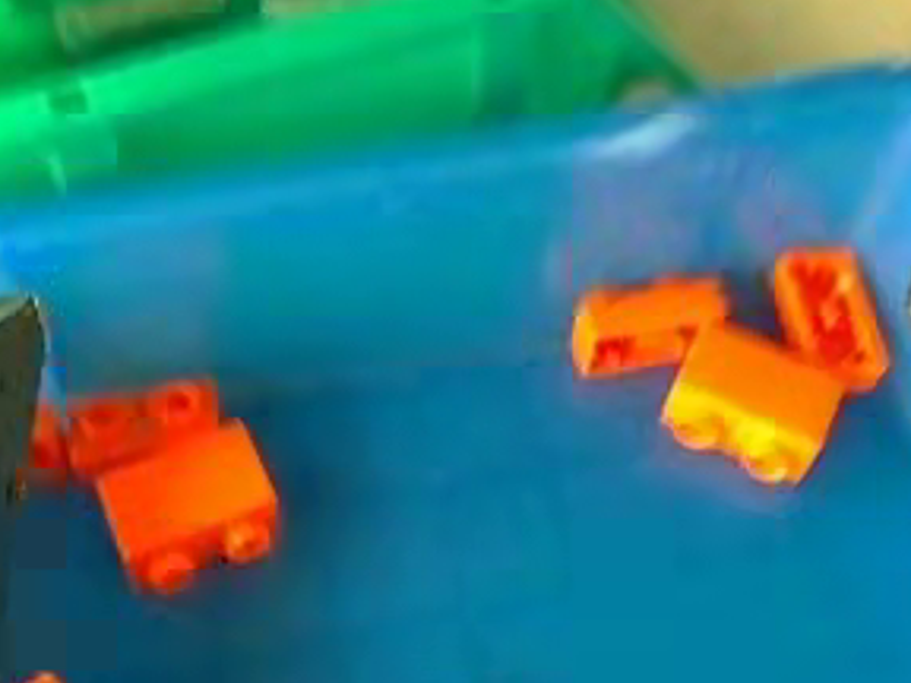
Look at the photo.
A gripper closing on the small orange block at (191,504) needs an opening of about 0.03 m.
